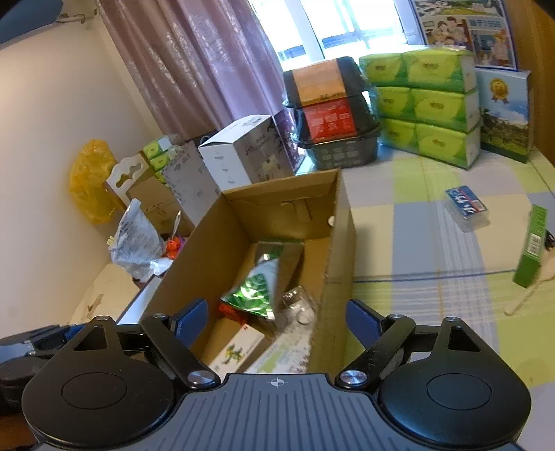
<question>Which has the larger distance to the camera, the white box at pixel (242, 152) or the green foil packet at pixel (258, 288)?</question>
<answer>white box</answer>
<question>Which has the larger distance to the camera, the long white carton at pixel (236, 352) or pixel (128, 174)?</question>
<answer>pixel (128, 174)</answer>
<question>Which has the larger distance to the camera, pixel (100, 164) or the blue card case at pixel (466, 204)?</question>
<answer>pixel (100, 164)</answer>
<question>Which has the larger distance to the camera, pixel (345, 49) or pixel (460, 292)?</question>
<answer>pixel (345, 49)</answer>
